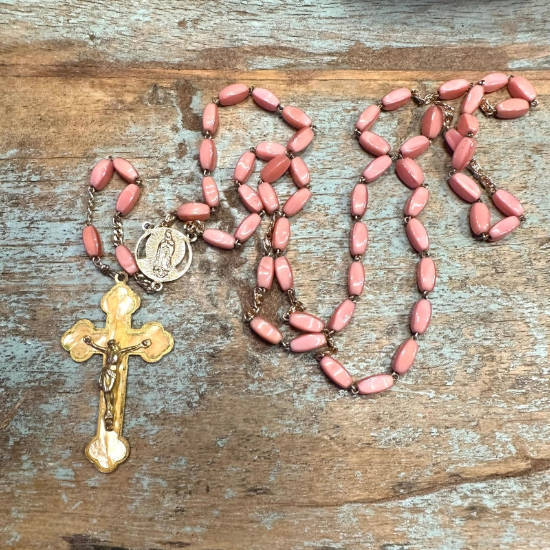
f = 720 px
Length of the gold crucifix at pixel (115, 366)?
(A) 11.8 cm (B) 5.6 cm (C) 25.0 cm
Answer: B
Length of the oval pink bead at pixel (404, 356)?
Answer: 1.1 cm
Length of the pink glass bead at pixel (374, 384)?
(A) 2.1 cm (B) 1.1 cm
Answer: B
